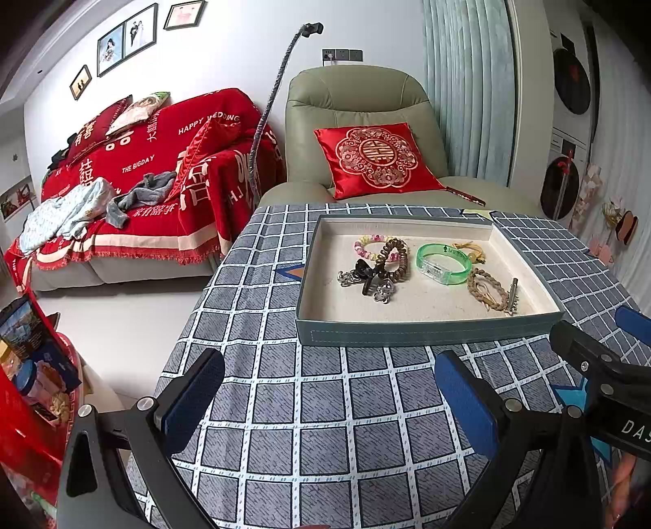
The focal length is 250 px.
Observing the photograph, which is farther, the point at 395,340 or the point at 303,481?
the point at 395,340

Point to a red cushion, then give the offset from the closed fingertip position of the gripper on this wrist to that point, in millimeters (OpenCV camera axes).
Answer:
(376,159), offset (175, -464, 694)

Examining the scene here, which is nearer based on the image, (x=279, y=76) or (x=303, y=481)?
(x=303, y=481)

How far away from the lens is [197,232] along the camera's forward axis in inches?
30.94

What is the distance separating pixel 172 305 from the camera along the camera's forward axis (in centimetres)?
107.0

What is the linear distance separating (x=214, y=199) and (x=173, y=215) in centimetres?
22.2

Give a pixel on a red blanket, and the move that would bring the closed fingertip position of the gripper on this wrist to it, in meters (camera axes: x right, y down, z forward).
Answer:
[163,163], offset (-0.997, -0.728, 1.030)

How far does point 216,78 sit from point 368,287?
5.775ft

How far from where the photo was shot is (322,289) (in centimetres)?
27.8

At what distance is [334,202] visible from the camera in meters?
0.80

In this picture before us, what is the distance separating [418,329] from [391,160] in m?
0.80

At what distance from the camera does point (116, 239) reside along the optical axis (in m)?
0.82

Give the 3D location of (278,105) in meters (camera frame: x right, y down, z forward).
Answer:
(-0.311, -1.079, 1.282)

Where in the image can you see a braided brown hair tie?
[486, 287]

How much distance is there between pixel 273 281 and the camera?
0.993ft

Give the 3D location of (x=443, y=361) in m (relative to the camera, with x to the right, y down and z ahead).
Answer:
(0.051, 0.037, 0.100)

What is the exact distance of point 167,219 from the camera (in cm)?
81.6

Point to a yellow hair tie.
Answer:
(476,250)

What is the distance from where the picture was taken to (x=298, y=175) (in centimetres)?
102.5

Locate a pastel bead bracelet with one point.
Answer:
(368, 244)

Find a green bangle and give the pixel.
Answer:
(444, 263)

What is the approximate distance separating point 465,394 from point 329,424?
120 millimetres

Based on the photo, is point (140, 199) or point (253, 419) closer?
point (253, 419)
